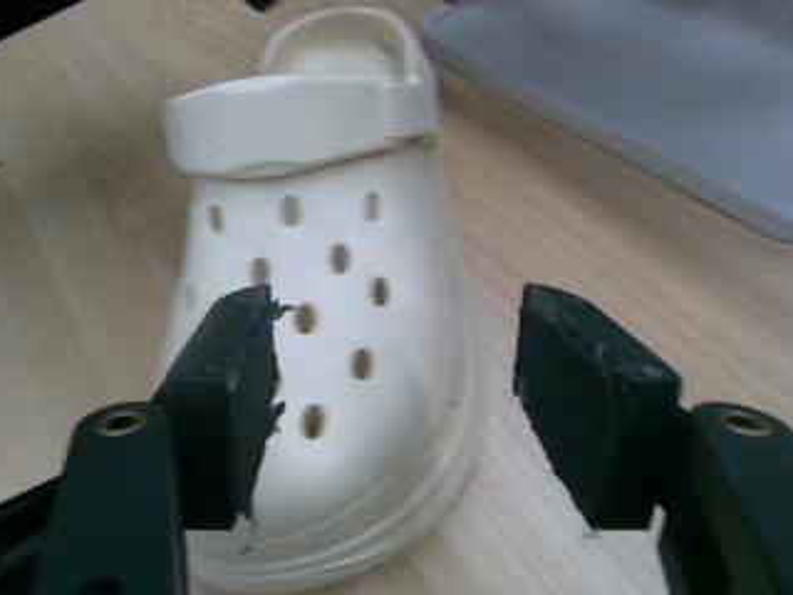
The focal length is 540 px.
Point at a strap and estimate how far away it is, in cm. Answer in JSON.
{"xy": [263, 127], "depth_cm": 16.1}
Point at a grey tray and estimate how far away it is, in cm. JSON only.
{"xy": [724, 88], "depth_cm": 26.1}
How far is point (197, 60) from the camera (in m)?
0.358
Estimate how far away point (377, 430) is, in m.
0.152
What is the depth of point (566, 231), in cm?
24.1
